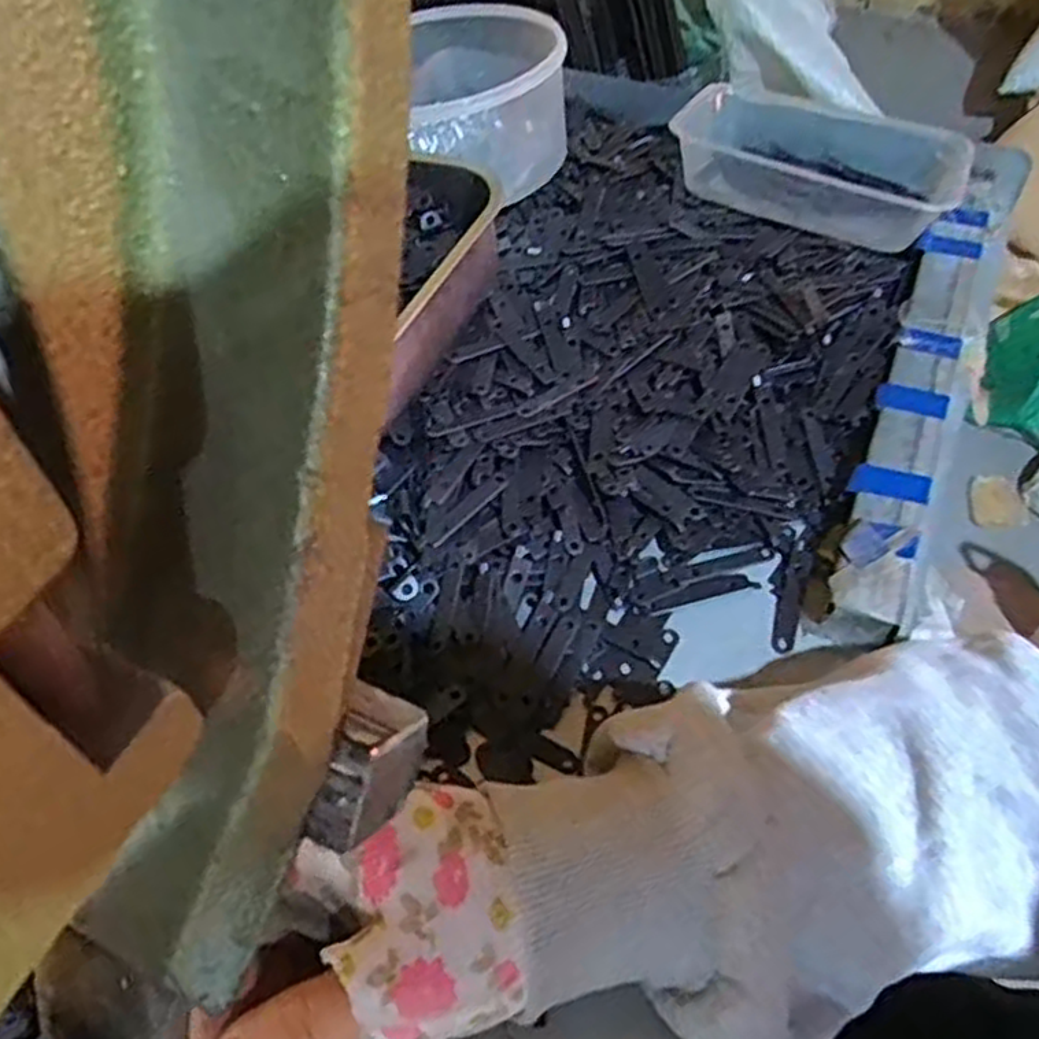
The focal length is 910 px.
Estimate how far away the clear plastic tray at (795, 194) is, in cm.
54.5
